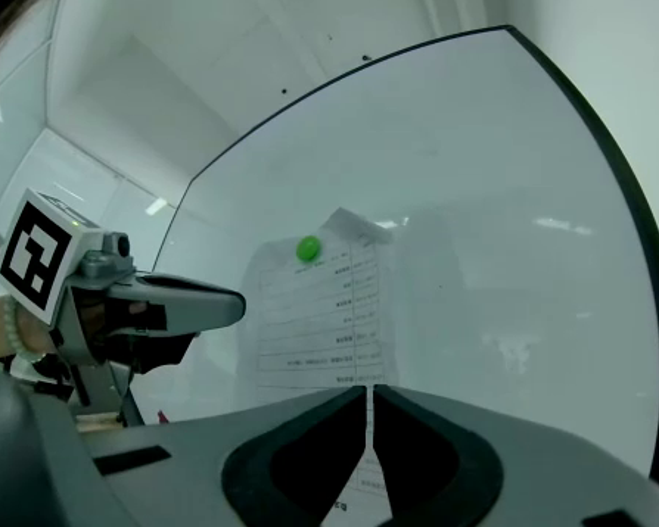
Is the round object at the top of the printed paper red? No, the round object at the top of the printed paper is green.
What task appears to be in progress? Handling a paper posted on a board.
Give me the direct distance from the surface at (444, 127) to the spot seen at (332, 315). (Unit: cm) 23.9
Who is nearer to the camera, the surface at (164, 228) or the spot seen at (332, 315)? spot seen at (332, 315)
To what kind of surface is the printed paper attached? A glossy whiteboard.
